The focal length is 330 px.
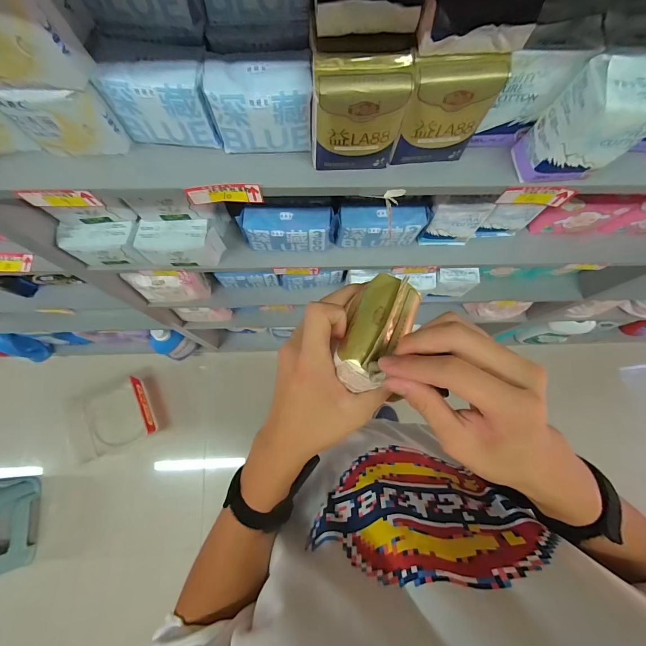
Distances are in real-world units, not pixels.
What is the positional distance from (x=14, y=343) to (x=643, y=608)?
1.798 m

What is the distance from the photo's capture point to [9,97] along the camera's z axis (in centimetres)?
32.3

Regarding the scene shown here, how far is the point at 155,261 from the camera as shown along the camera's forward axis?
581mm

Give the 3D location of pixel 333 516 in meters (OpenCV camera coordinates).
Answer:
(0.011, 0.186, 0.319)

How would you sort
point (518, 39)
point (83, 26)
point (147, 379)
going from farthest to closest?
point (147, 379) > point (83, 26) > point (518, 39)

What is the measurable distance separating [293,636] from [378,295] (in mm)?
240

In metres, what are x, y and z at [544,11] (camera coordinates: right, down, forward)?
(0.214, -0.300, 0.318)

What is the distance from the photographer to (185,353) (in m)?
1.373

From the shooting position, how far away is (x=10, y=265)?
0.618m

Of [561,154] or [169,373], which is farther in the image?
[169,373]

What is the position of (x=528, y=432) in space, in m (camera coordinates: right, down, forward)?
(0.122, 0.065, 0.196)

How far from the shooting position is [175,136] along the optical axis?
38.5 centimetres

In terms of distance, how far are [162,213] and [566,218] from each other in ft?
2.332

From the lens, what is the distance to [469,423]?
22.6cm

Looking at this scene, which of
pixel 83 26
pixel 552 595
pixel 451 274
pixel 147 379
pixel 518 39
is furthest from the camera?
pixel 147 379

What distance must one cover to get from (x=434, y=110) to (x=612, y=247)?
618 mm

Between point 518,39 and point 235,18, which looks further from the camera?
point 235,18

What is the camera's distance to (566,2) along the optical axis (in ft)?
1.053

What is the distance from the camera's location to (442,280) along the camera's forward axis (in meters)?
0.763

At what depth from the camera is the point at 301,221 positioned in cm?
56.1

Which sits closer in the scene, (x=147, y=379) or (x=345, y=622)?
(x=345, y=622)

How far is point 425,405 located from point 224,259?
0.517 metres

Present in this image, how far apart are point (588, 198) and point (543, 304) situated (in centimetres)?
52.6
